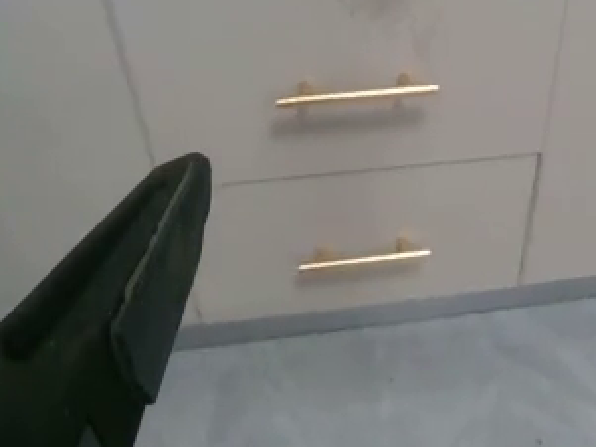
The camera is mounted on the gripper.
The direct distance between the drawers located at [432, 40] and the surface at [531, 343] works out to 44 cm.
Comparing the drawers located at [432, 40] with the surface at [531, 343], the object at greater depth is the surface at [531, 343].
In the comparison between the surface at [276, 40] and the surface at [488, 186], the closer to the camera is the surface at [276, 40].
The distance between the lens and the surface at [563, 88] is 60 cm.
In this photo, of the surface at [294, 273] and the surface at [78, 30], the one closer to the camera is the surface at [78, 30].
